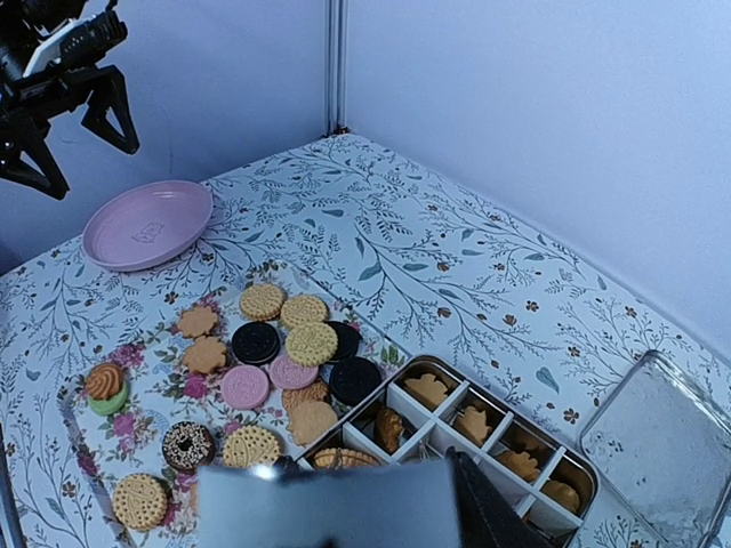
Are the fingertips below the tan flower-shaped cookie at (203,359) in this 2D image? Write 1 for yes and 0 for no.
1
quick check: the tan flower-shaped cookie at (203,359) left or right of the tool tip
left
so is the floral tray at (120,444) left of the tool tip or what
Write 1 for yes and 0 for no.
1
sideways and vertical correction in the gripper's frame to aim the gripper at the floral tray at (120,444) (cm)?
left: 21.5 centimetres; down: 16.4 centimetres
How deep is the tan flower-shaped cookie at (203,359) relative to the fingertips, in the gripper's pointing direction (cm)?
20.2 centimetres
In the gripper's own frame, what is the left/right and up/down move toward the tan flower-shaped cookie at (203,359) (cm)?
left: 14.9 centimetres; down: 12.5 centimetres
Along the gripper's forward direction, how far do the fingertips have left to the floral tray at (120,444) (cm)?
11.9 centimetres
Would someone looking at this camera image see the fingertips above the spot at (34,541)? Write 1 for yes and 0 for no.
1
